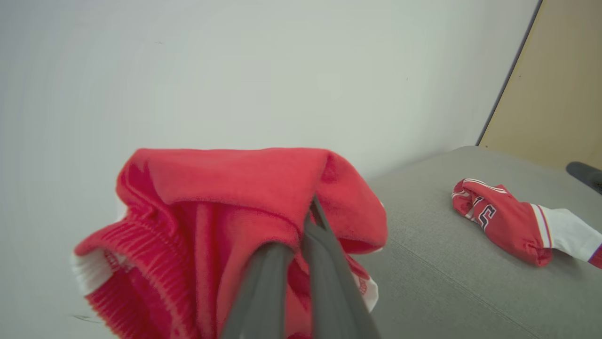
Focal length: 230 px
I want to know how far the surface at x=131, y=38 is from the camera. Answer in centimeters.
Roughly 24.8 centimeters
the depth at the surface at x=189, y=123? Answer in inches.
Roughly 13.3 inches
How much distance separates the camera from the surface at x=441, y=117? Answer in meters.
Roughly 1.011 meters
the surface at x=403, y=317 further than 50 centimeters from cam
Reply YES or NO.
NO
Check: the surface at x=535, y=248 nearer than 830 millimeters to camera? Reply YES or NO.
YES
